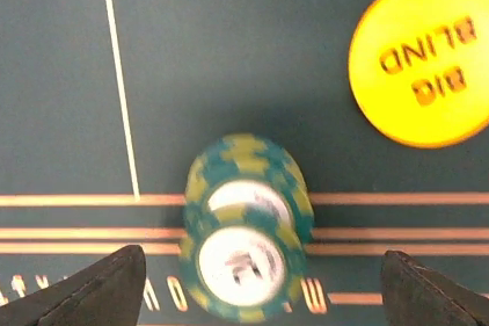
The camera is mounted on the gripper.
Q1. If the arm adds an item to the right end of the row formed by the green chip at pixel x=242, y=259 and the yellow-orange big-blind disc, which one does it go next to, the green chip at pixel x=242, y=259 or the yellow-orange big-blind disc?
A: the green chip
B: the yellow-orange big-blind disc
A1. B

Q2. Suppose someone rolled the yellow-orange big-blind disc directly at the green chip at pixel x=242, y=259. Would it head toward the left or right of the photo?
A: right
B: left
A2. B

